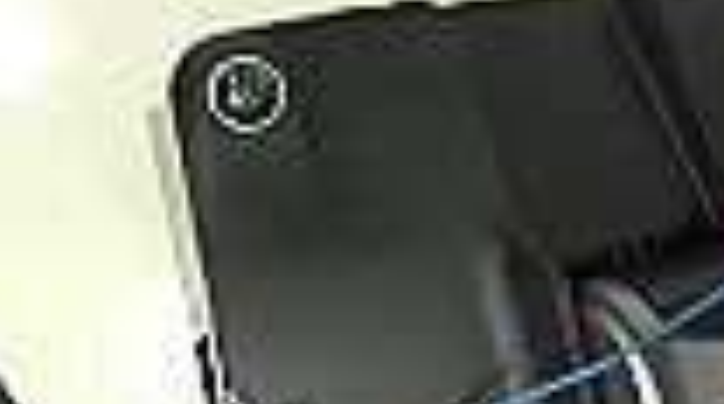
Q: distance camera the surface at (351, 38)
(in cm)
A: Approximately 46.0 cm
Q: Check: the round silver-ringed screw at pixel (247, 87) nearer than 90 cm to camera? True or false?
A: True
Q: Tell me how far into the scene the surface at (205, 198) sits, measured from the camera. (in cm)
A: Approximately 42.5 cm
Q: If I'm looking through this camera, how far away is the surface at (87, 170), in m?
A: Approximately 0.702 m
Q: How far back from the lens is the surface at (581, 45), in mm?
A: Approximately 535 mm
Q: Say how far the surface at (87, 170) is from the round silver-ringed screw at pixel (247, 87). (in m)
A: Approximately 0.348 m
